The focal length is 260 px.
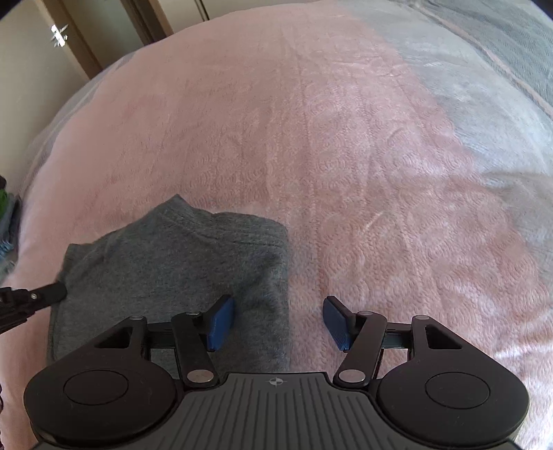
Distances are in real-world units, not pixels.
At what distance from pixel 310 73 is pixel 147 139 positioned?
0.214m

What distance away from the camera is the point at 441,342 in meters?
0.071

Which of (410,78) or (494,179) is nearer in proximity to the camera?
(494,179)

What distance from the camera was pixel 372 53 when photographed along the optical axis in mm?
265

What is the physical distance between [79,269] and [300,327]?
17.9 centimetres

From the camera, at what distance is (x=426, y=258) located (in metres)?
0.130

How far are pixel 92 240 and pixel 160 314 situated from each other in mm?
150

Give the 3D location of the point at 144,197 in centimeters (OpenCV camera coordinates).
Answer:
(-12.6, -4.3, 21.9)

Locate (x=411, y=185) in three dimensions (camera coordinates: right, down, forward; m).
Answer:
(0.093, -0.040, 0.158)

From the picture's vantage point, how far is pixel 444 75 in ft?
0.717

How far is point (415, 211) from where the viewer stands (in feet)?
0.484

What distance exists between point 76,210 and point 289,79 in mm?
309

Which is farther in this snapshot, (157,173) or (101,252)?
(157,173)

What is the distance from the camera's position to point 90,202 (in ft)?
0.815

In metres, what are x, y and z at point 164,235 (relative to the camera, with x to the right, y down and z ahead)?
(-0.074, -0.004, 0.156)

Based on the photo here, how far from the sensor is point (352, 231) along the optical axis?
15.1 centimetres

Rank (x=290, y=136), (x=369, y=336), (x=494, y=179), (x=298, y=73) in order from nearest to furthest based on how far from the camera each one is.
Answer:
(x=369, y=336), (x=494, y=179), (x=290, y=136), (x=298, y=73)

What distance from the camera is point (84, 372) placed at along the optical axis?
48mm

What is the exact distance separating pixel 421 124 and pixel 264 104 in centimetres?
15.9

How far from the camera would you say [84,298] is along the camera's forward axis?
0.499ft

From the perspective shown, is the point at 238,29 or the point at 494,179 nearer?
the point at 494,179

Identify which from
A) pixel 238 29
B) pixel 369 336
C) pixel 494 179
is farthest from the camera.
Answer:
pixel 238 29

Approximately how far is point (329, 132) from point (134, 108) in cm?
34.6
